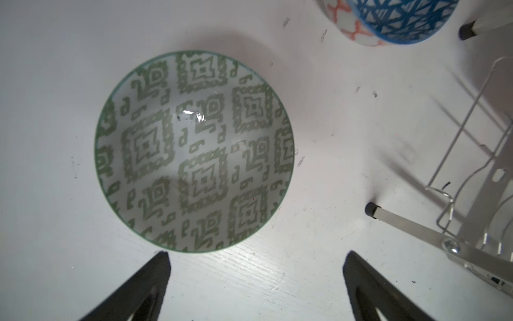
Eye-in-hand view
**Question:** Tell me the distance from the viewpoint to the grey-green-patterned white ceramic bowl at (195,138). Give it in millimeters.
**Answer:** I'd estimate 160 mm.

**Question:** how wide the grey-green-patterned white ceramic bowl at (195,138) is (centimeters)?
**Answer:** Best guess: 11.9 cm.

